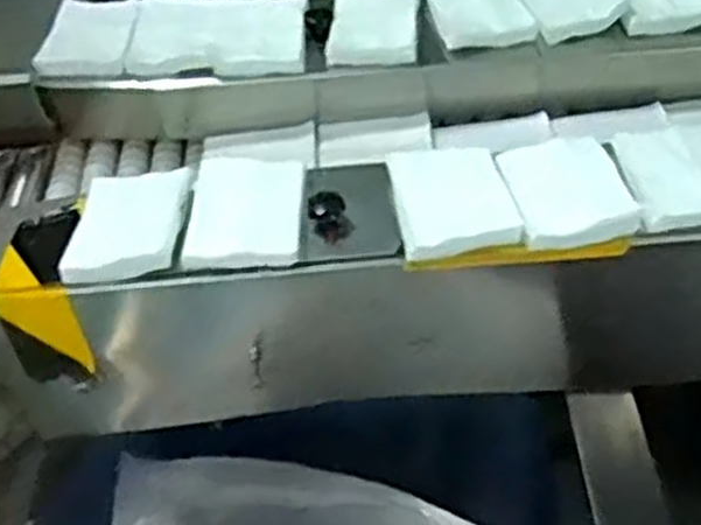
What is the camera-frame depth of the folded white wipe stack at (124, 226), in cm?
57.6
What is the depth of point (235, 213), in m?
0.581
